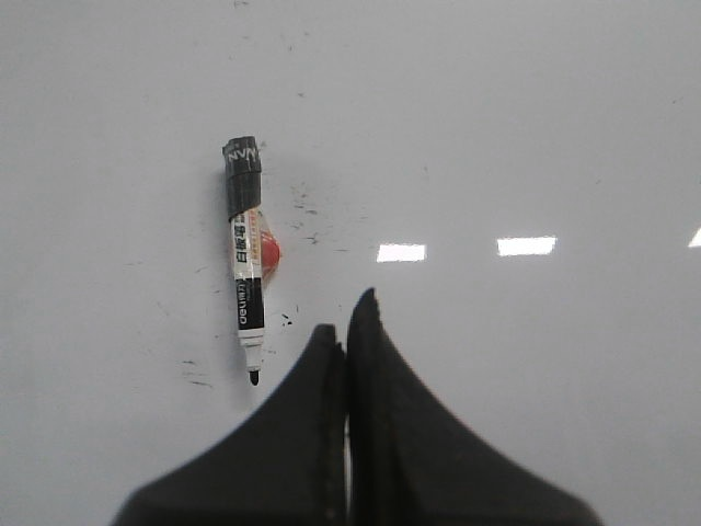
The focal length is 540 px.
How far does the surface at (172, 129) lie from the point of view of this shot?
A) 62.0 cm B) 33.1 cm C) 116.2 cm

B)

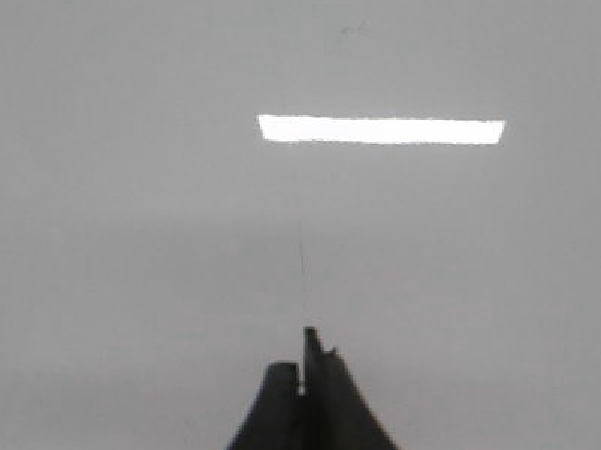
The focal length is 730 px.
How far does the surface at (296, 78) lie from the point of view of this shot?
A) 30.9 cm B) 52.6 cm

A)

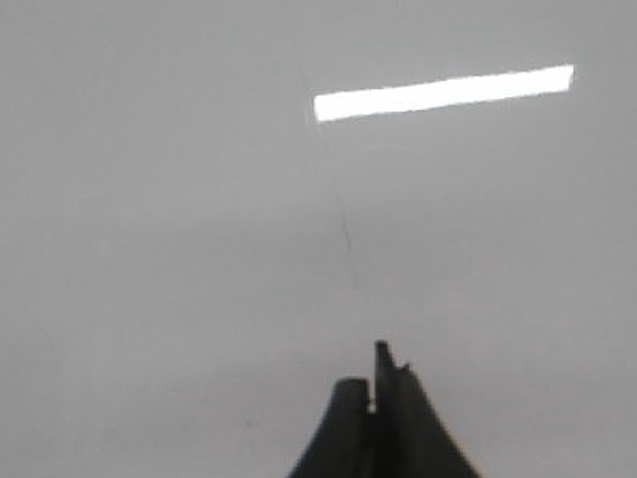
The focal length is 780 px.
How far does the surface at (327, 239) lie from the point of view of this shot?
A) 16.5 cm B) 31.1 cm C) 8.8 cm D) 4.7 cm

B)

